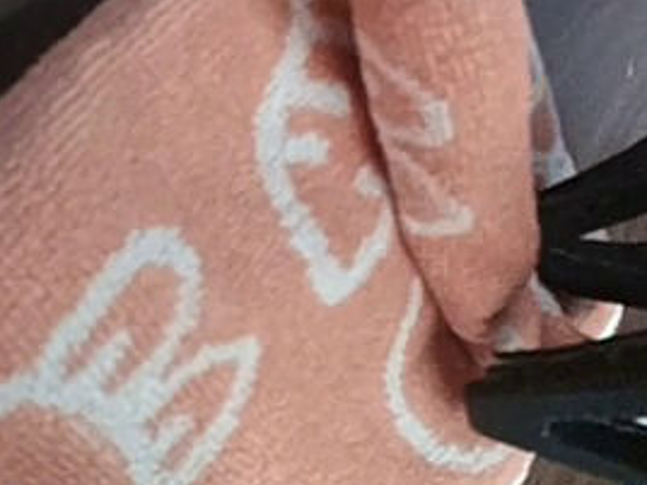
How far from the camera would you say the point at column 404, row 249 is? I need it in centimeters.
13.7 centimeters.
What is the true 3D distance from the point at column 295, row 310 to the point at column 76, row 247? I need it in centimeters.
3.9 centimeters.
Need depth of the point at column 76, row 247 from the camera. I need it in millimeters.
92 millimeters.
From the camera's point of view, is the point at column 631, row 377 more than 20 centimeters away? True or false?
False.
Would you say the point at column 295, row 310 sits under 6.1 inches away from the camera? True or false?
True.
